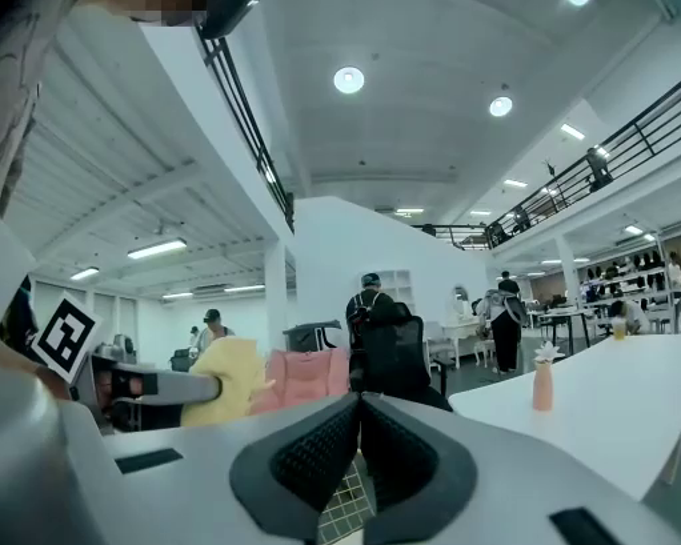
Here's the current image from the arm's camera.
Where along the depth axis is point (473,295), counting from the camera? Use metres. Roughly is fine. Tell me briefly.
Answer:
Roughly 3.5m.
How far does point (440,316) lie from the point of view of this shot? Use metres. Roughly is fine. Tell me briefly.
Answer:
Estimated at 3.3m.
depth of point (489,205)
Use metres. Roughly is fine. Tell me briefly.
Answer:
I'd say 6.5m.
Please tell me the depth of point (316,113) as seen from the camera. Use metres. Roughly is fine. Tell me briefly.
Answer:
Looks like 4.1m.
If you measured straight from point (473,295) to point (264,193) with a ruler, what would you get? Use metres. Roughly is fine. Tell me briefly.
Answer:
Just about 4.0m.
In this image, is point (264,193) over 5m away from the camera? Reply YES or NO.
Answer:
NO
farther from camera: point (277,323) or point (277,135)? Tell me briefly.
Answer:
It would be point (277,135).
